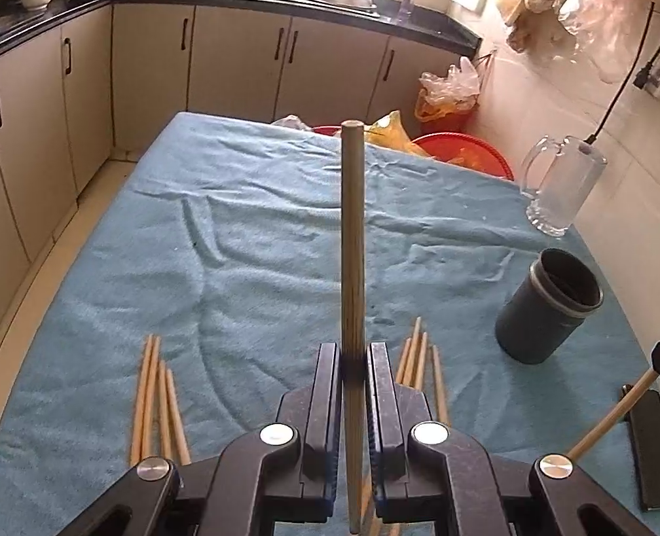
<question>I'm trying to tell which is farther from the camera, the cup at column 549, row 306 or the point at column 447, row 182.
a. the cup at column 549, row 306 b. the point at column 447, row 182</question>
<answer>b. the point at column 447, row 182</answer>
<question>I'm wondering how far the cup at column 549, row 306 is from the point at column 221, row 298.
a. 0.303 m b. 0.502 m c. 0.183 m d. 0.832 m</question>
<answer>a. 0.303 m</answer>
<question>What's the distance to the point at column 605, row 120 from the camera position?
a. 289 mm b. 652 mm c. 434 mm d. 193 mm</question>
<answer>b. 652 mm</answer>
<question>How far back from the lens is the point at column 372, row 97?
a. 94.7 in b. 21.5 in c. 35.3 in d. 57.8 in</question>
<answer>d. 57.8 in</answer>
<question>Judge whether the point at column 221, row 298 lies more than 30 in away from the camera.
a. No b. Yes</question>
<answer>a. No</answer>
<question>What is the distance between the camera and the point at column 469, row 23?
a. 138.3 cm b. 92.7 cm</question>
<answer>a. 138.3 cm</answer>
